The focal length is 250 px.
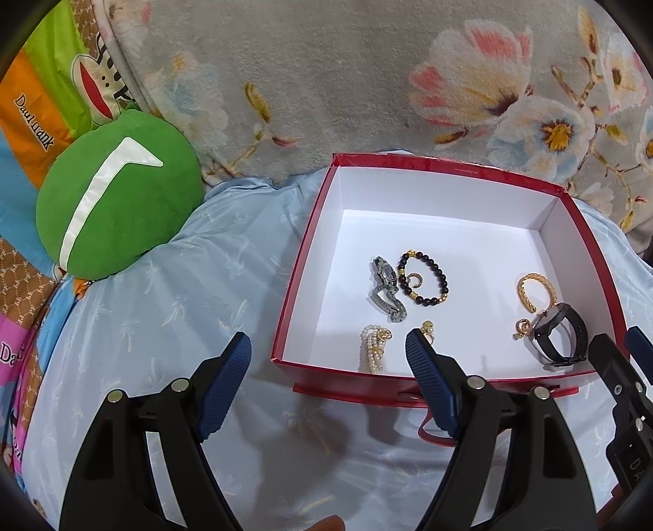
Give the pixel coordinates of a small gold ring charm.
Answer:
(523, 327)

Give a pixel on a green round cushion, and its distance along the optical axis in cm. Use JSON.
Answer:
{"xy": [116, 200], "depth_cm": 29.7}

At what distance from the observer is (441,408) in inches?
2.74

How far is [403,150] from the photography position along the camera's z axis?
1.156 ft

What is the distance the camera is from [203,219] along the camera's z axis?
1.236ft

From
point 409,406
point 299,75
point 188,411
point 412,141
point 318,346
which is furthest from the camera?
point 412,141

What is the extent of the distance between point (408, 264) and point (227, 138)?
13.73 inches

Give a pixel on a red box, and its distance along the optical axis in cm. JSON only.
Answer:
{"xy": [304, 249], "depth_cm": 19.6}

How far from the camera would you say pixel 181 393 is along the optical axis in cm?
6.5

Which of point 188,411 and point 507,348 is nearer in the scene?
point 188,411

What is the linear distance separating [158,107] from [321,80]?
1.022 ft

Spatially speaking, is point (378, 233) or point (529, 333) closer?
point (529, 333)

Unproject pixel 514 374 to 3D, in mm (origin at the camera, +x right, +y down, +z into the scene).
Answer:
(190, 111, 184)

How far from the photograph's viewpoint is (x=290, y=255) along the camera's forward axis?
30.1cm

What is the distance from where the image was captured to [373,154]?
0.272 m

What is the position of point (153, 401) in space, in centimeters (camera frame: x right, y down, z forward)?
(-6.1, 4.8, 6.3)

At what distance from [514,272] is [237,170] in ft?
1.553

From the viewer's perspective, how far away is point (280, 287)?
28.0 centimetres

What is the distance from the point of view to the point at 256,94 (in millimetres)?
292

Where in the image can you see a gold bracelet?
(533, 292)

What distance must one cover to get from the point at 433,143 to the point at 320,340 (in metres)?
0.321

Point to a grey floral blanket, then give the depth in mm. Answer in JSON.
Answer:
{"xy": [367, 82], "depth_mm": 263}

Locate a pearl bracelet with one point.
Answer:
[374,347]
